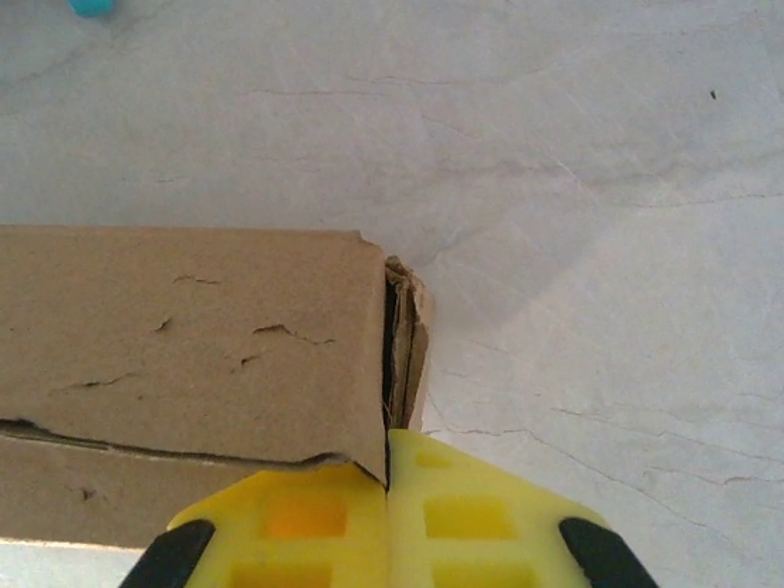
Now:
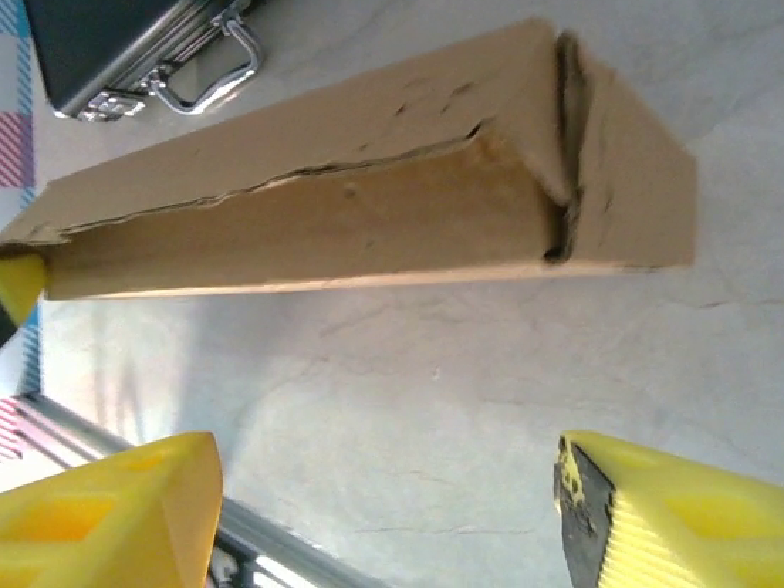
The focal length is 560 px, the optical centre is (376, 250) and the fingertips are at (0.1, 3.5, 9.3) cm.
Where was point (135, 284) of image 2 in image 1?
out of view
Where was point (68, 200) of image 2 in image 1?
out of view
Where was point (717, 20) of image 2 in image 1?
[444, 154]
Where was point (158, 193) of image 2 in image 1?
out of view
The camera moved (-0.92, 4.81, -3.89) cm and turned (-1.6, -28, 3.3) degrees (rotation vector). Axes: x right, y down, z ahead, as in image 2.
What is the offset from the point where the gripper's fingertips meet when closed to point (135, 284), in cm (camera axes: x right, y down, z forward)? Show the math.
Match in image 1: out of view, so can't triangulate
Estimated depth ≈ 22.6 cm
Right of the camera = (x - centre x) * depth / focal length = (135 - 376) * 22.6 / 560 = -9.7 cm
Down from the camera = (y - centre y) * depth / focal length = (284 - 250) * 22.6 / 560 = 1.4 cm
Offset = (right, down, depth) - fingertips = (-9.7, 1.4, 22.6) - (0.1, 3.5, 9.3) = (-9.8, -2.1, 13.3) cm
Between the fingers? no
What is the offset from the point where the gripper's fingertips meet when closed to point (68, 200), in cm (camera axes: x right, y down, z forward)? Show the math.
Match in image 1: out of view, so can't triangulate
Estimated depth ≈ 24.0 cm
Right of the camera = (x - centre x) * depth / focal length = (68 - 376) * 24.0 / 560 = -13.2 cm
Down from the camera = (y - centre y) * depth / focal length = (200 - 250) * 24.0 / 560 = -2.1 cm
Offset = (right, down, depth) - fingertips = (-13.2, -2.1, 24.0) - (0.1, 3.5, 9.3) = (-13.3, -5.6, 14.7) cm
Between the fingers? no
